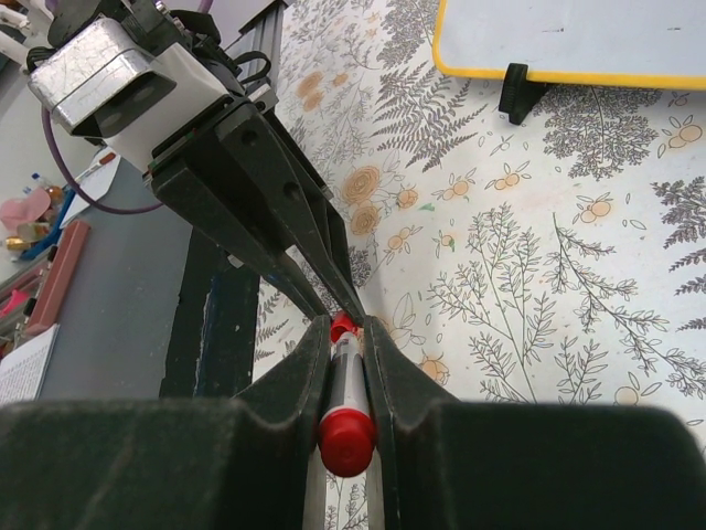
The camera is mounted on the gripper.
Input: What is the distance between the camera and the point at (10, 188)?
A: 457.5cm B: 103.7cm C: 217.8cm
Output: C
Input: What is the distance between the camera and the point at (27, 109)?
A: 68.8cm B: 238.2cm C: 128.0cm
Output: B
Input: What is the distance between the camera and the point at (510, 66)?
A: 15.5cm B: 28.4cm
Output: B
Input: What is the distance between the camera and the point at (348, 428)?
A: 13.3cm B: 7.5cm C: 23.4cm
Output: B
